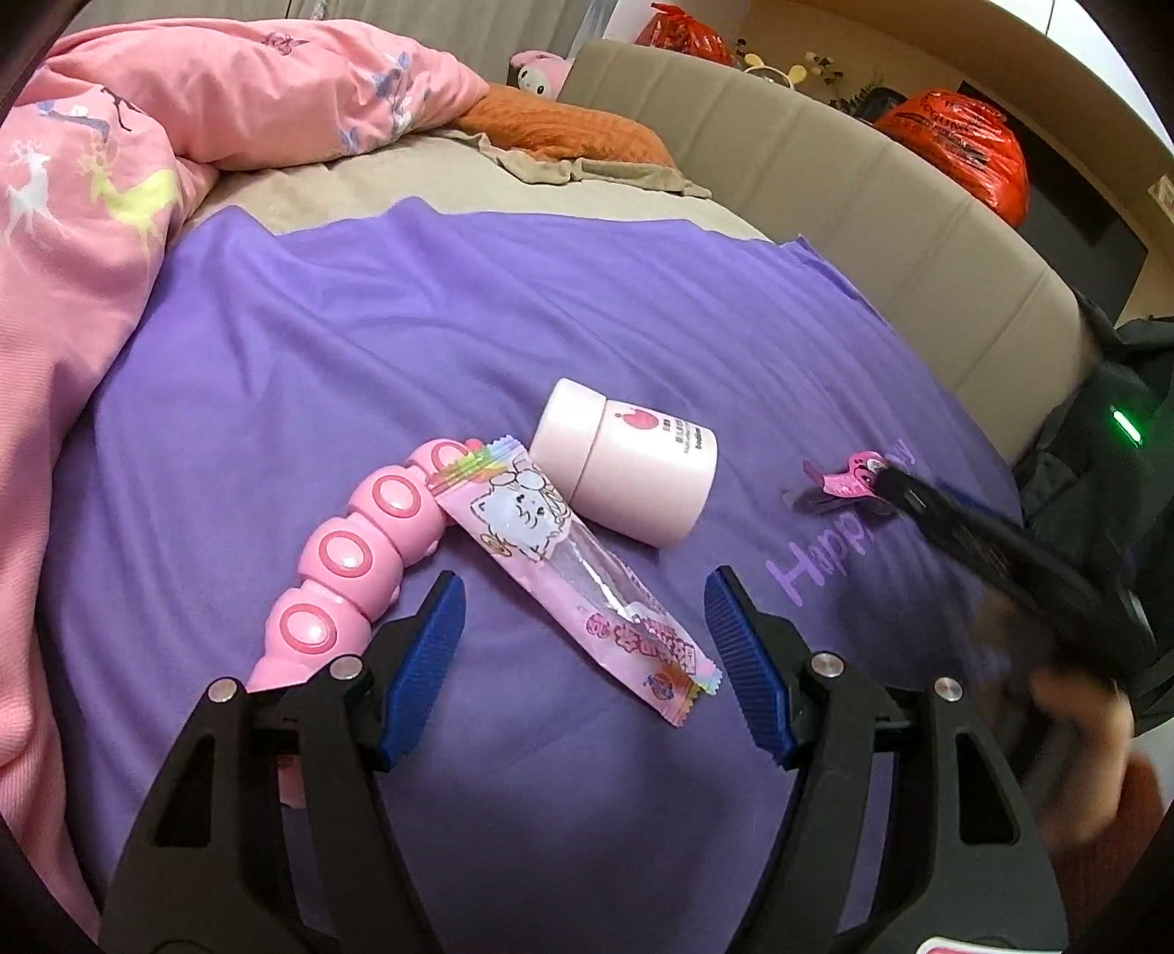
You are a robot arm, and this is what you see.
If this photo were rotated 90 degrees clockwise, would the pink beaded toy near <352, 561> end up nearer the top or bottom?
top
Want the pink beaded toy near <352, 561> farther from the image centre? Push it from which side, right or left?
right
